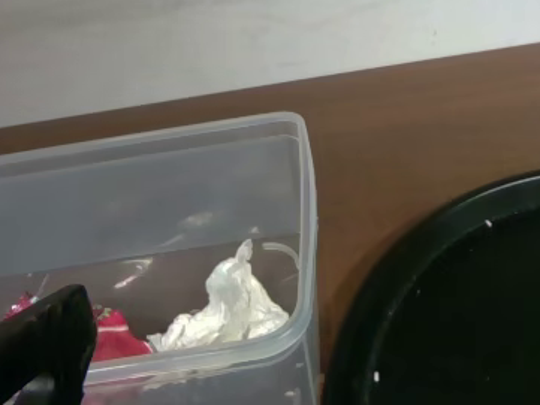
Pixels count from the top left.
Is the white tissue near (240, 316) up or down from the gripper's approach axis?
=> down
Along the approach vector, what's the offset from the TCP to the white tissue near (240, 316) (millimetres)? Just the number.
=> 141
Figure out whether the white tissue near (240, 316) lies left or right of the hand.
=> left
